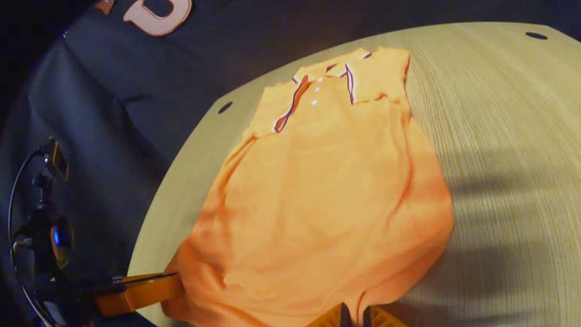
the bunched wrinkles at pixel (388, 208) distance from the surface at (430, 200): 36 mm
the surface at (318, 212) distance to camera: 226 mm
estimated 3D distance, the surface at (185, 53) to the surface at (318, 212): 816 mm
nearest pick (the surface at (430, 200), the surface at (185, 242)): the surface at (430, 200)
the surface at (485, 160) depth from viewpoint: 164 mm
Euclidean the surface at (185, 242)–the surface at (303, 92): 355 mm
